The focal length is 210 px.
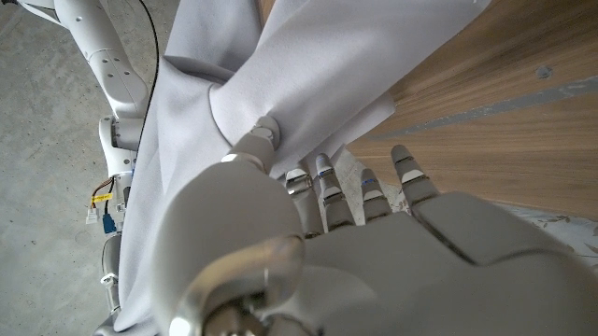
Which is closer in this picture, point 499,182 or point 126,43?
point 499,182

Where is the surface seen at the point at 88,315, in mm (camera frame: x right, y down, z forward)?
(-720, 455, 726)

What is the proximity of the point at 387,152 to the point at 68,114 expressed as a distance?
106.3cm

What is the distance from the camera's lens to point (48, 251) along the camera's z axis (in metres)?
0.698

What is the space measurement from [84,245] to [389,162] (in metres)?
1.077

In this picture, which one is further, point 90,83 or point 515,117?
point 90,83

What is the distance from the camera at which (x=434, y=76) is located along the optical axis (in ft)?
1.064

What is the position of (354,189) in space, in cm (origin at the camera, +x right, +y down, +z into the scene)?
(26.3, 6.3, 91.0)

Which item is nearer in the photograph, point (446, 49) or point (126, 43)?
point (446, 49)

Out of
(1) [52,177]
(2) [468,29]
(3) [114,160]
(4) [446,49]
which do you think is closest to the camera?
(2) [468,29]

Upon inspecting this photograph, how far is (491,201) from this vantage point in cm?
48.9

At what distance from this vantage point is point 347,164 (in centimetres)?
92.1

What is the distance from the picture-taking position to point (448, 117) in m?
0.371

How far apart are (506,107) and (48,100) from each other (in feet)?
3.906

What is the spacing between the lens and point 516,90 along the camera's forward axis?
26.5cm

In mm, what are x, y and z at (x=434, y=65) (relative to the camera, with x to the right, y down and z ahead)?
(210, -148, 311)

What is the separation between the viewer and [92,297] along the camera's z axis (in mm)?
727

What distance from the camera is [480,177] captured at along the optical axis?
44.8cm

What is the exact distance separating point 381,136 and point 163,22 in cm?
87.2

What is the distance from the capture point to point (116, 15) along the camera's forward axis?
0.736 metres

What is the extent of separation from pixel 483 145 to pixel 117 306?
2.009 feet

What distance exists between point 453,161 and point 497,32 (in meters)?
0.298

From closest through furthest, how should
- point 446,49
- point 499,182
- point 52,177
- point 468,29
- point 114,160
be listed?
point 468,29 < point 446,49 < point 114,160 < point 499,182 < point 52,177
